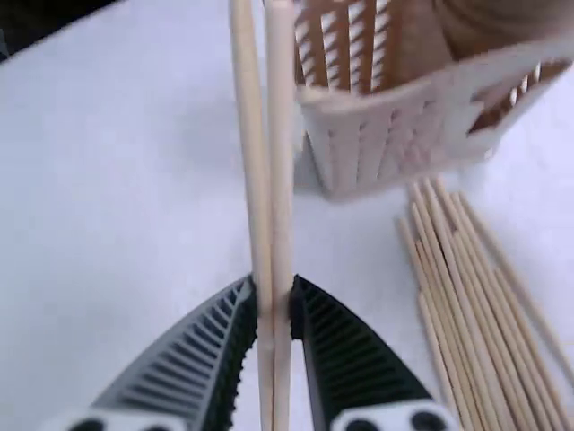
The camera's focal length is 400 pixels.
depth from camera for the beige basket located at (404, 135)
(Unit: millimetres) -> Approximately 241 mm.
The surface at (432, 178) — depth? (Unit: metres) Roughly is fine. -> Roughly 0.31 m.
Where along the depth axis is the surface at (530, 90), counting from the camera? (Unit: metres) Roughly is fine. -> I'd say 0.23 m.
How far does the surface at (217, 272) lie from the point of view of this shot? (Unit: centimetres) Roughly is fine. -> The surface at (217, 272) sits about 35 cm away.
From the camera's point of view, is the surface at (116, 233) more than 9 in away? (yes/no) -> yes
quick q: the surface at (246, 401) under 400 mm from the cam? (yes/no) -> yes
